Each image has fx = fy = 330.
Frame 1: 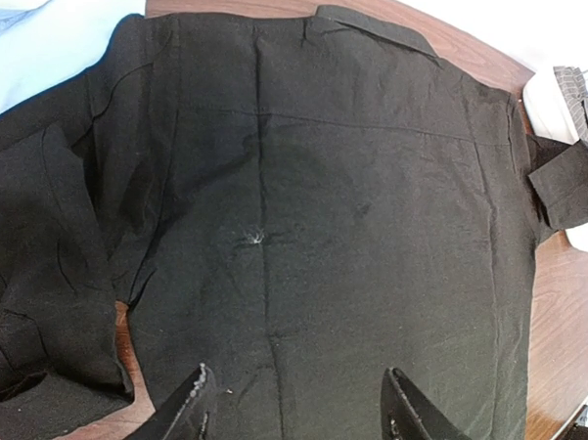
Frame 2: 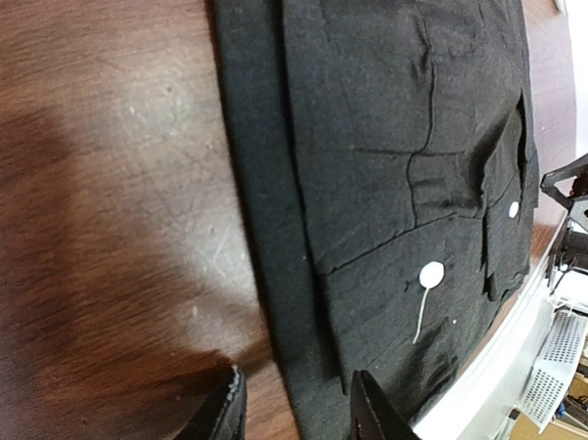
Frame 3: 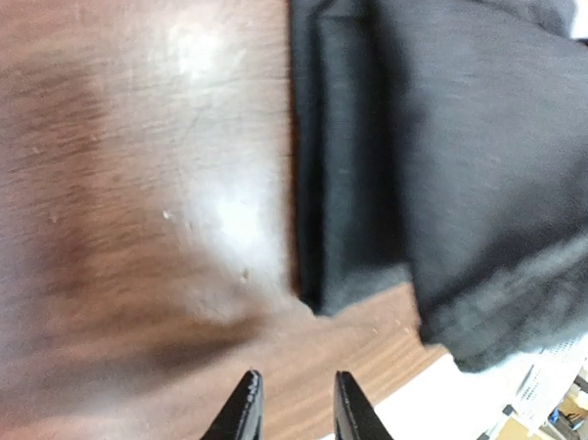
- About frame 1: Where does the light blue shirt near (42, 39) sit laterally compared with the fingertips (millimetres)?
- left by 180 mm
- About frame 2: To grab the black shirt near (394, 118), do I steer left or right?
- right
